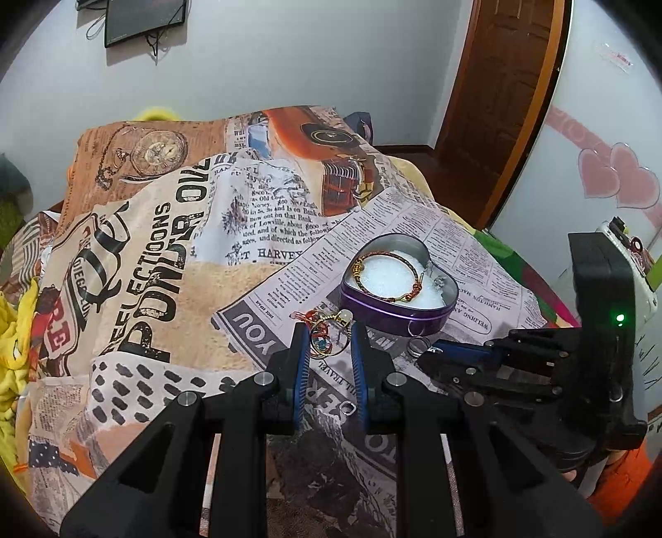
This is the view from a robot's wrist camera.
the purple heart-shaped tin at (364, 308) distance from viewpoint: 19.7cm
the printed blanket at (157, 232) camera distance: 24.5cm
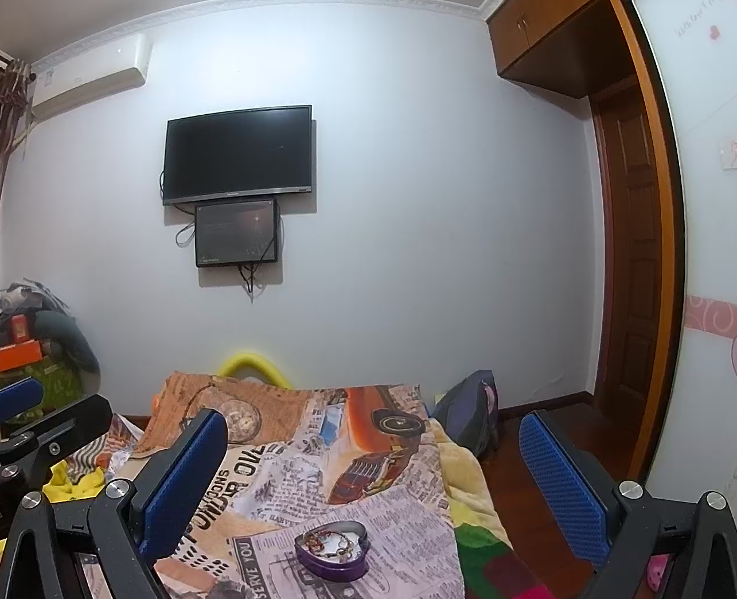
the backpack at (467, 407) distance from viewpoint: 157.6cm
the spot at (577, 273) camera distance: 190.2cm
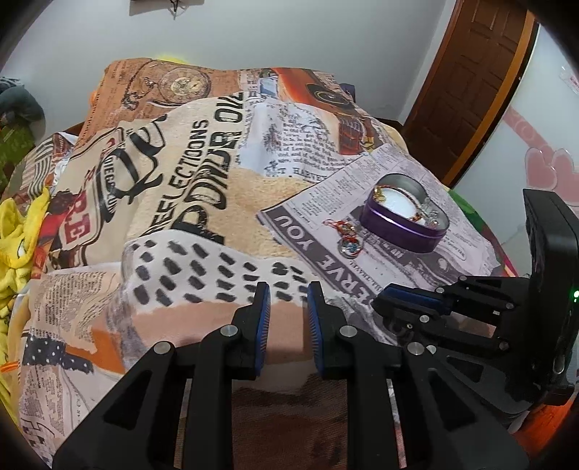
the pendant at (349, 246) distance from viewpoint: 20.6cm
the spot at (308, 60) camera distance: 114.4cm
